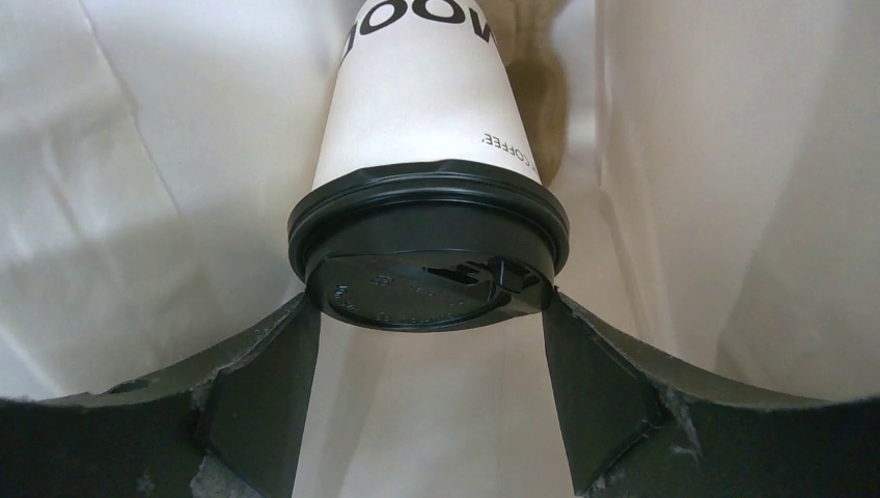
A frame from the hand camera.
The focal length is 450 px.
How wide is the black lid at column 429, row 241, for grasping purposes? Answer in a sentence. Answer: Measured across, the black lid at column 429, row 241 comes to 8.1 cm.
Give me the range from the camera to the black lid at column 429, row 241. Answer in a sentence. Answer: In this image, the depth of the black lid at column 429, row 241 is roughly 11.0 cm.
